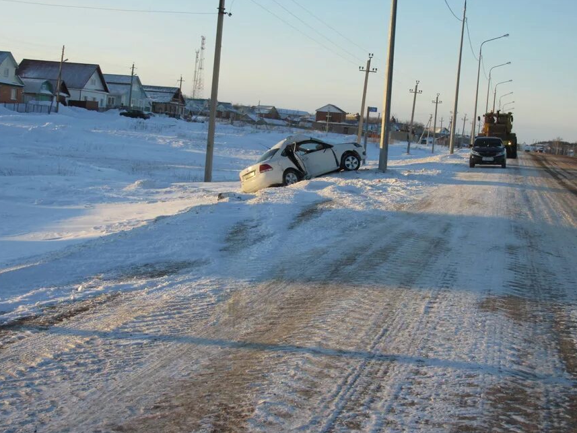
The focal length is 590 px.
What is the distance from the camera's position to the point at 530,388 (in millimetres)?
4142

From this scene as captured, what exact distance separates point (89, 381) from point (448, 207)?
10.2 meters

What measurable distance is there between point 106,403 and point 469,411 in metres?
2.31

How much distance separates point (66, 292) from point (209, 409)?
3.13m

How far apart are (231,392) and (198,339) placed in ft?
3.43

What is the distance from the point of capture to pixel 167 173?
1067 inches

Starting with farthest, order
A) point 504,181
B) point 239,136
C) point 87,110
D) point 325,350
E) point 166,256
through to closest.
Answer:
1. point 87,110
2. point 239,136
3. point 504,181
4. point 166,256
5. point 325,350

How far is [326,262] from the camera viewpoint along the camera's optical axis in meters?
7.63

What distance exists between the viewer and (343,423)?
11.6ft

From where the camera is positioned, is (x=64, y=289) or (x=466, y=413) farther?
(x=64, y=289)

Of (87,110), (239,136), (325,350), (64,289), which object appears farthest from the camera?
(87,110)

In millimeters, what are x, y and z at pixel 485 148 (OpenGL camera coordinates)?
(9097, 3148, -27459)

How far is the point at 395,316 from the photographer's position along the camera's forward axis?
18.2 ft

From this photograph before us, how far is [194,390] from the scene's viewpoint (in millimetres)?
3989

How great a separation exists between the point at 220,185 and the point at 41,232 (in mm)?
9663

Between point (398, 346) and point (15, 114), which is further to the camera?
point (15, 114)

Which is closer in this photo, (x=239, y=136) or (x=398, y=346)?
(x=398, y=346)

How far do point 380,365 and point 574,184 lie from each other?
1981cm

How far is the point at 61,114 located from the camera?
59740mm

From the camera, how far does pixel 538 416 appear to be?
3.73m

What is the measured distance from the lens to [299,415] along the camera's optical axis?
3.63 metres

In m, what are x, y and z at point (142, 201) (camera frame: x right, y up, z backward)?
(-4.11, 0.44, -16.56)

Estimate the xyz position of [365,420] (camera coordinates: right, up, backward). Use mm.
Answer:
(466, -1239, -3597)
